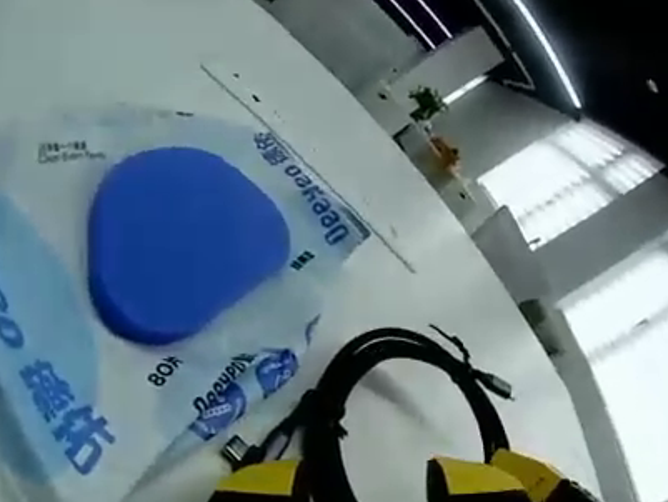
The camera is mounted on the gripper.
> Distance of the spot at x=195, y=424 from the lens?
Depth: 9 cm.
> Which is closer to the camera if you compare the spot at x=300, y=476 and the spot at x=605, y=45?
The spot at x=300, y=476 sits closer.
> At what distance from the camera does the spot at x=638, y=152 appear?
The spot at x=638, y=152 sits about 239 cm away.
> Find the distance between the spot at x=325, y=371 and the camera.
Around 15 cm.
